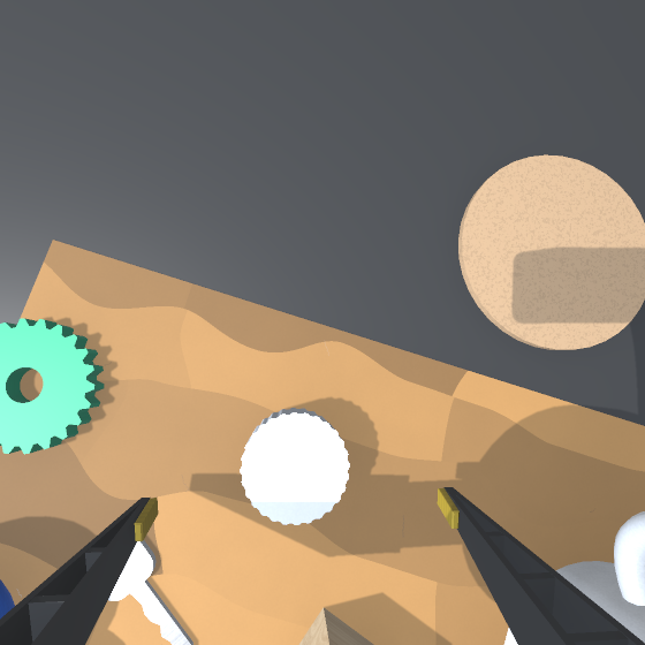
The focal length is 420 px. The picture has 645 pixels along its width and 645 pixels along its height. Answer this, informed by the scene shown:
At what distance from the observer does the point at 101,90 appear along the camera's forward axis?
17.9cm

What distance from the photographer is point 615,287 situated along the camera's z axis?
0.18m

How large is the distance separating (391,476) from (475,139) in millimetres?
153

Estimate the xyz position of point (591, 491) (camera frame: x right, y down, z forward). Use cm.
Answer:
(11.3, 7.1, 17.6)

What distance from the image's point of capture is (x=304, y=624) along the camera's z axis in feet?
0.53

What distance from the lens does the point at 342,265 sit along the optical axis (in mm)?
179

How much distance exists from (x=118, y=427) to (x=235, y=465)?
0.157 ft

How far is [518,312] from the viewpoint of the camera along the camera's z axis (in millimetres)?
179

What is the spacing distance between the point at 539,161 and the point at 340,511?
0.571 ft

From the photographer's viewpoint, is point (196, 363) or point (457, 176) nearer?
point (196, 363)

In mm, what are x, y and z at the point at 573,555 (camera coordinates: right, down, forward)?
(103, 96, 172)

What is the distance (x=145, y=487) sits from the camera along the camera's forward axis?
16.1 cm

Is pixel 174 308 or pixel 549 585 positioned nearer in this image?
pixel 549 585

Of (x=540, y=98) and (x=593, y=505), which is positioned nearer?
(x=593, y=505)

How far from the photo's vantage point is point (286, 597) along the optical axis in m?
0.16

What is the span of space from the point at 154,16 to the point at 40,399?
6.64 inches

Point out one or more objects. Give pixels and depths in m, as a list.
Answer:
- coaster [554, 252]: 0.184 m
- gear [60, 385]: 0.155 m
- cap [294, 467]: 0.146 m
- key [148, 594]: 0.154 m

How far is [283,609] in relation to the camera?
16.0 cm
